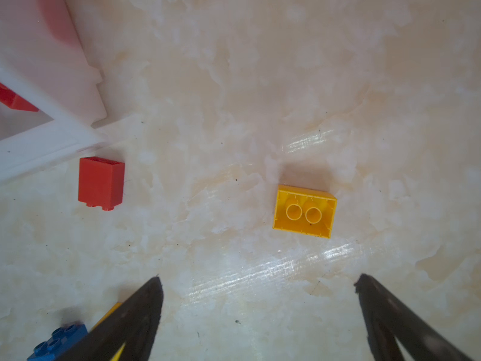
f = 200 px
the yellow cube at [304, 214] est. width (mm):
48
range to the blue brick (mm):
211
Euclidean the yellow cube at [304, 214]–the blue brick at [68, 336] (mm):
274
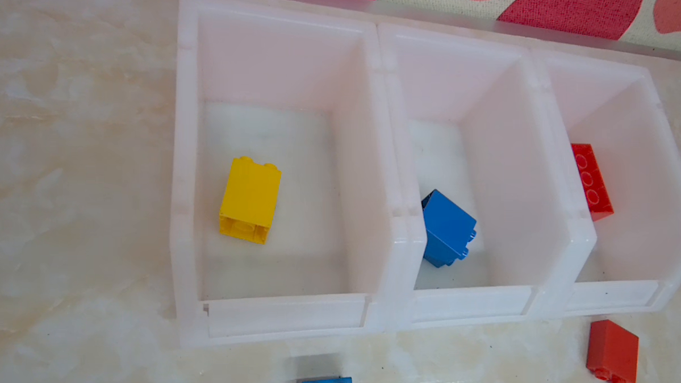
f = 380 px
the small red brick at [614, 345] est. width (mm):
38
range to the small red brick at [614, 345] (mm):
303
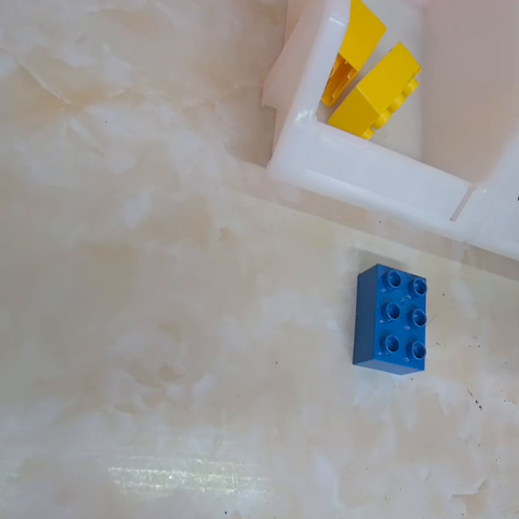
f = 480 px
the blue brick at [391, 291] est. width (mm):
37
range to the blue brick at [391, 291] (mm):
249
